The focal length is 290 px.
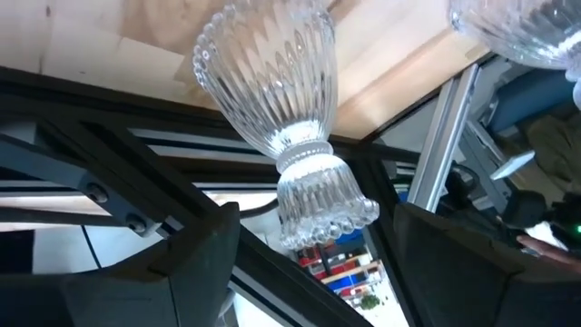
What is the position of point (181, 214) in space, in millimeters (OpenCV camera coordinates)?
(-51, 22, 135)

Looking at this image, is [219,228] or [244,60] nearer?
[219,228]

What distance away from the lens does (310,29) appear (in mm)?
130

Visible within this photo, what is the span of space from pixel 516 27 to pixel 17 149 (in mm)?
225

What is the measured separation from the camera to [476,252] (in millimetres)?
67

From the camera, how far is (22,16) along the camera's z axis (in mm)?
109

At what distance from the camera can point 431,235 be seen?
0.08m

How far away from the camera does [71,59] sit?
0.13 m

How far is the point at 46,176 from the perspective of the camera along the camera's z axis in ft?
0.39

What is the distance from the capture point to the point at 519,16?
0.465ft

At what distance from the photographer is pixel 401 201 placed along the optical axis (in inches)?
9.98

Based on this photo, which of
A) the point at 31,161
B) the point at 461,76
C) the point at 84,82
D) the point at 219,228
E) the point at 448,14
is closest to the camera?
the point at 219,228

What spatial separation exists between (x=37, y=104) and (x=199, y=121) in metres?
0.07

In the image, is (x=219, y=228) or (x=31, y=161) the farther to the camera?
(x=31, y=161)

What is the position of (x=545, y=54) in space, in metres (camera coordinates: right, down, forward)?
(0.122, -0.054, 0.141)

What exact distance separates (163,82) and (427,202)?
205 mm

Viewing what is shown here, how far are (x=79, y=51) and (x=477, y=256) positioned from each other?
161 mm

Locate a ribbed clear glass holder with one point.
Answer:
[273, 128]
